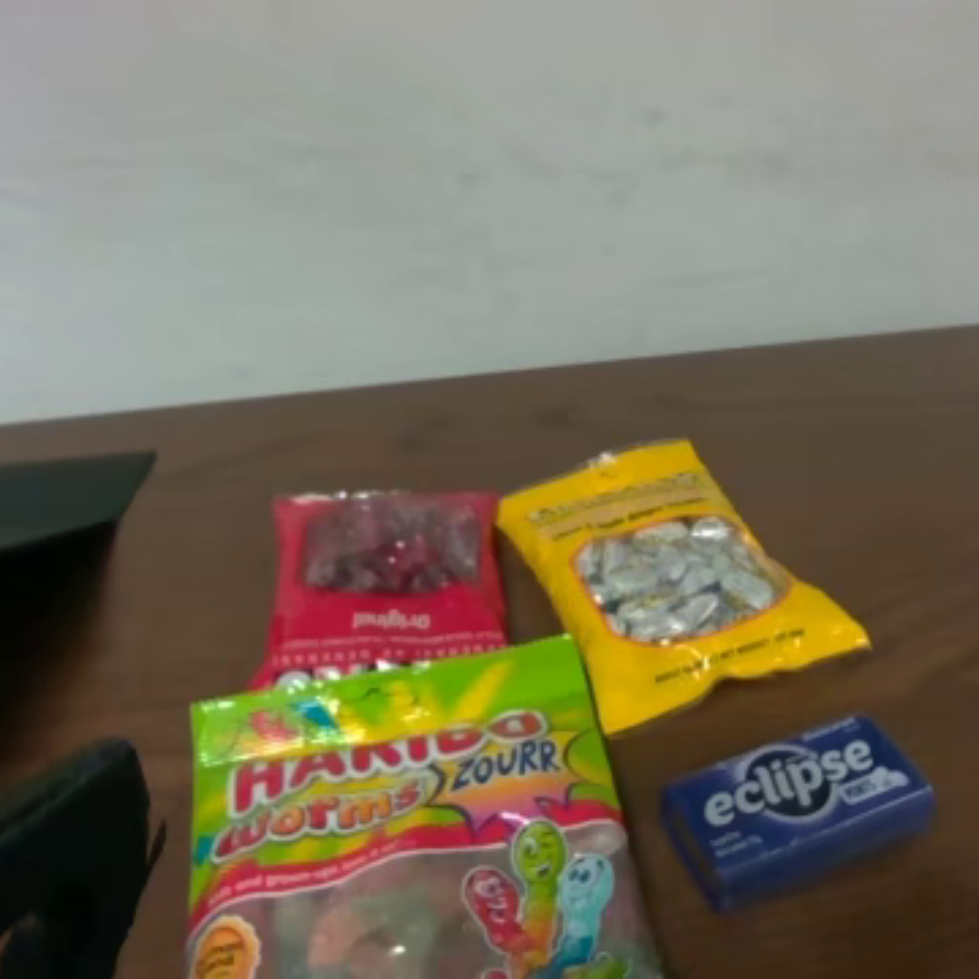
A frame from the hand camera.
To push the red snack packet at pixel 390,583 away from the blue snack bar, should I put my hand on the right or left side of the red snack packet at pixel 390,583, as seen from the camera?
Right
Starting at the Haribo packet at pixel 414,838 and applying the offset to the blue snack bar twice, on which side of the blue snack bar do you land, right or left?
Right
